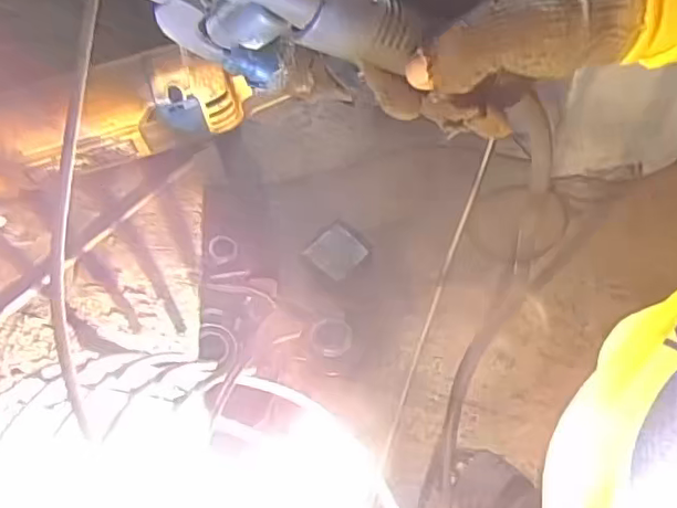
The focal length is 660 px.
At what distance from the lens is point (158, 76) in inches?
16.08

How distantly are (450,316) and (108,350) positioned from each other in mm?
969

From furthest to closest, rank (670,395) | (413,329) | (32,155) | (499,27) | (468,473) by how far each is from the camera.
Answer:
(413,329) > (468,473) > (32,155) > (499,27) > (670,395)

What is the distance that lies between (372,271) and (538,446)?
1.486 ft

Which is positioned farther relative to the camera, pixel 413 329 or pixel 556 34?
pixel 413 329

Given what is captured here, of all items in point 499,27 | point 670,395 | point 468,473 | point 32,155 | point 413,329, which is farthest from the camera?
point 413,329

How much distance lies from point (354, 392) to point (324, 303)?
7.17 inches

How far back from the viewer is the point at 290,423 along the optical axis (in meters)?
1.157

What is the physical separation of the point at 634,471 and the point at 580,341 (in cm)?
107.9

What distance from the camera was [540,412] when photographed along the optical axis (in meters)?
1.228

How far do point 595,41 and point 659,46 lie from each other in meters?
0.051

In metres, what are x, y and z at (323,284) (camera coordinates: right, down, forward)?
(-0.030, 0.060, 1.304)

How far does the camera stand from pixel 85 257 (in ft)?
1.404

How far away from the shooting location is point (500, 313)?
1.309 meters

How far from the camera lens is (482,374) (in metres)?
1.266

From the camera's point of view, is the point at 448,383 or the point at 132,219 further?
the point at 448,383

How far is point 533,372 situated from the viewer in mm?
1256

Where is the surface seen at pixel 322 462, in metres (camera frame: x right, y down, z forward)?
(-0.028, 0.364, 1.150)

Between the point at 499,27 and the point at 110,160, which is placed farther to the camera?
the point at 110,160

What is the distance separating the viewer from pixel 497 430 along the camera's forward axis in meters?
1.222

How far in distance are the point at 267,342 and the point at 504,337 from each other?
18.38 inches

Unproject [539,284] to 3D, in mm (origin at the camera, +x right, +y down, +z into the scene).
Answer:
(407, 62, 1337)

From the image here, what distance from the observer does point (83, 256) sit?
429mm
